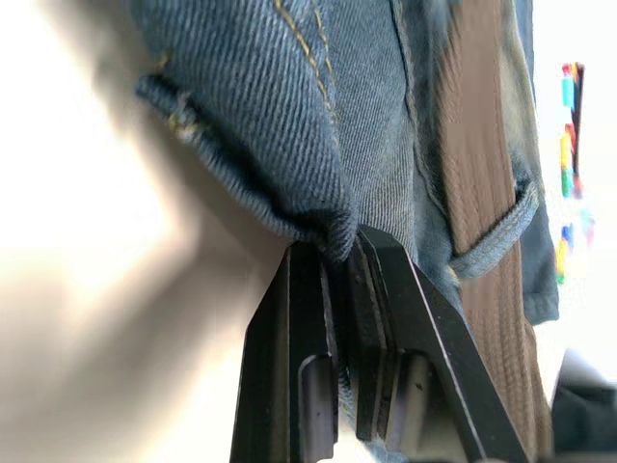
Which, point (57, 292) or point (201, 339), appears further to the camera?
point (201, 339)

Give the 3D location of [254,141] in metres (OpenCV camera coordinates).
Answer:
(-0.009, -0.015, 0.064)

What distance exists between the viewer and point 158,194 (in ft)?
0.25

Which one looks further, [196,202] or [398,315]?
[196,202]

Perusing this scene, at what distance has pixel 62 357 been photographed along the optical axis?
0.07 metres

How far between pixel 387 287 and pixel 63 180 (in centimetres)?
6.0

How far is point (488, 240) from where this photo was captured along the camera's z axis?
0.15 meters

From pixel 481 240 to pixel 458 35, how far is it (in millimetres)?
77

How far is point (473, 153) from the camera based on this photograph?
143mm

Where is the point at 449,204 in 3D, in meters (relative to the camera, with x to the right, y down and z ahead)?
(0.054, -0.009, 0.142)

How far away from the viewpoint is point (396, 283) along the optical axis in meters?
0.07

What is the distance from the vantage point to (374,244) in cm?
7.5

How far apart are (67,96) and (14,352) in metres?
0.04

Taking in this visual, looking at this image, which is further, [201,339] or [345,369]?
[201,339]

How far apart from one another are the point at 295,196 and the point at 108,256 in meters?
0.04

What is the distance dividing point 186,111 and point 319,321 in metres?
0.04

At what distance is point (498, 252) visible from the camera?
0.508ft

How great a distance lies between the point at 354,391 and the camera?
65mm

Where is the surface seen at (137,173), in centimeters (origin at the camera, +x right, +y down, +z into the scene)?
(-3.4, -1.1, 7.4)

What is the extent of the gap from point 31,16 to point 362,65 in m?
0.08

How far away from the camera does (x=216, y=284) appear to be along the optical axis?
8.9 centimetres
